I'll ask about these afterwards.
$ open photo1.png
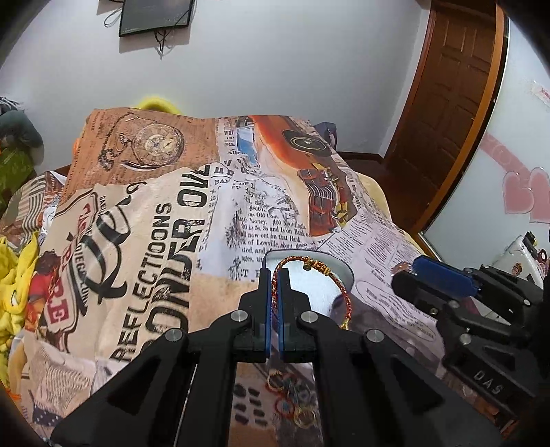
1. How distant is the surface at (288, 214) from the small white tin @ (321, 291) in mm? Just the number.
129
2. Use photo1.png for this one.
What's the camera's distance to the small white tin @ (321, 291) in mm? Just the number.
203
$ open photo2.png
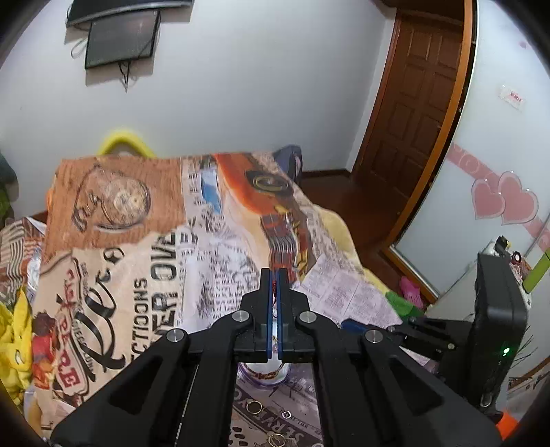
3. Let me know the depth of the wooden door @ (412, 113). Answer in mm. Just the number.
1356
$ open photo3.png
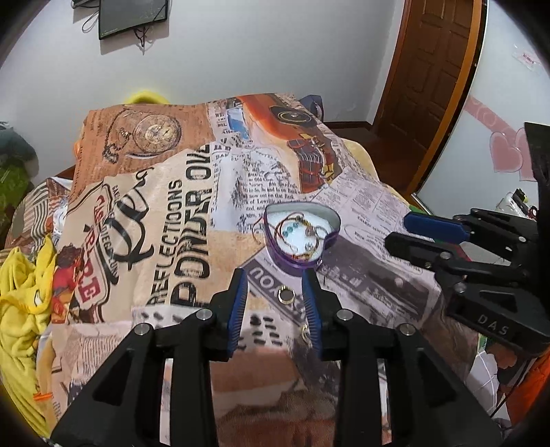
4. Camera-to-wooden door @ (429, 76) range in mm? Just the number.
1082
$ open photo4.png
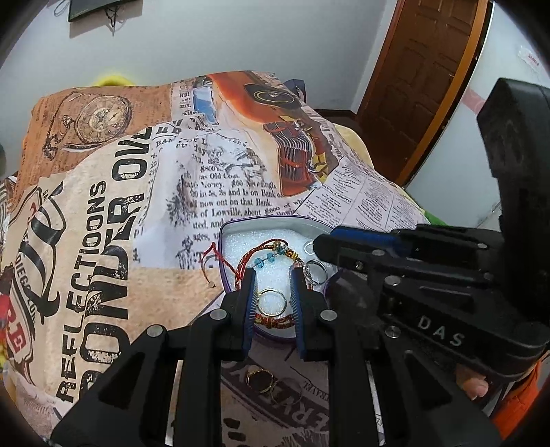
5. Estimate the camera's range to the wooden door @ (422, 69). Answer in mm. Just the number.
1035
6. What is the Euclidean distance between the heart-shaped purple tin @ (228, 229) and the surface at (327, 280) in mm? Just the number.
83
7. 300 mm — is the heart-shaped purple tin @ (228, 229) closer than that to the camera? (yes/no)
Yes.
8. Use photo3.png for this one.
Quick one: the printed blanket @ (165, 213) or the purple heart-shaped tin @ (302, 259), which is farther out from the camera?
printed blanket
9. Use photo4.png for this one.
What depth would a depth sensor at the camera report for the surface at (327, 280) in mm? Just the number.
148
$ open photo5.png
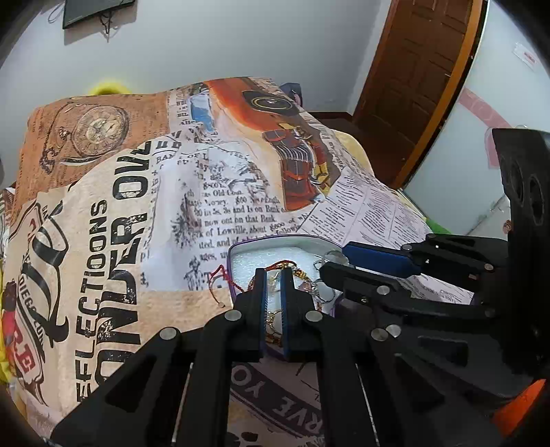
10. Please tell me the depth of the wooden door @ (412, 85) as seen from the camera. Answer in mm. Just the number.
1181
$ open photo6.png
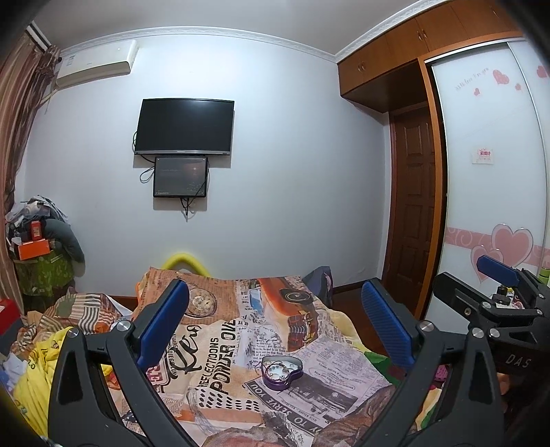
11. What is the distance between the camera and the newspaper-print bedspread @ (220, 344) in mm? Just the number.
490
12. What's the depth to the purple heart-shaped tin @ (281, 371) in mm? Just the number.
404
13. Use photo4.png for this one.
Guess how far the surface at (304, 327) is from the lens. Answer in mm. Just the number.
73
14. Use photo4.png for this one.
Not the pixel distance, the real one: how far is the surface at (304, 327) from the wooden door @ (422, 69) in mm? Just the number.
1955
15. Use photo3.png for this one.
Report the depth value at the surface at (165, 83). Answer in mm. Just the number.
931
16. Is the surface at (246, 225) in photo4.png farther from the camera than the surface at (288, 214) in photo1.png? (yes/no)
No.
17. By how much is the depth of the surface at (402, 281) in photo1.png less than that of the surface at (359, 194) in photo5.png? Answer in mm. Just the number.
138
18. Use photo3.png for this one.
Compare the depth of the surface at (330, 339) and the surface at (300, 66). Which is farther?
surface at (300, 66)
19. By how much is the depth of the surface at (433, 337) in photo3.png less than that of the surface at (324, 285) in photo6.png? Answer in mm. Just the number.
1457
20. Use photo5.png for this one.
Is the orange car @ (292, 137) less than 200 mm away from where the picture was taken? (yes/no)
No.
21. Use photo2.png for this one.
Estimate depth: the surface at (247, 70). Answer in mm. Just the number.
1064
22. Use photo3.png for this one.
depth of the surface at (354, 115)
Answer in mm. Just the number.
1850
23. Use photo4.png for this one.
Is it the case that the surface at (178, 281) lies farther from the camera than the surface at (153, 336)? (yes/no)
Yes.
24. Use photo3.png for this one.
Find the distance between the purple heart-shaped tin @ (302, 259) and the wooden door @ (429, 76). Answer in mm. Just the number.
1964
